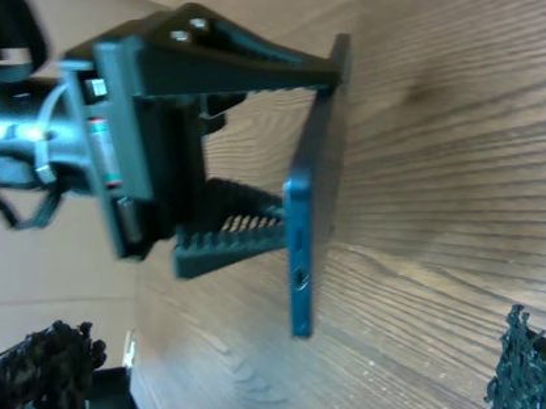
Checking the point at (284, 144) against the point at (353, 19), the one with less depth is the point at (353, 19).
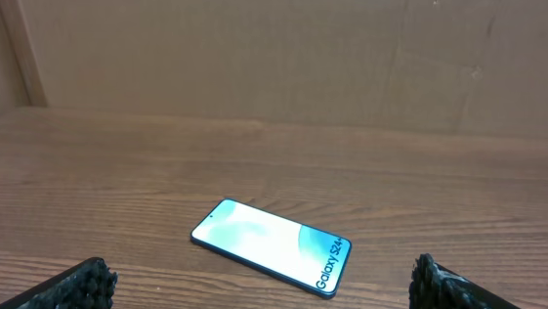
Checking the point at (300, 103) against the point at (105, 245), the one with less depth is the point at (105, 245).
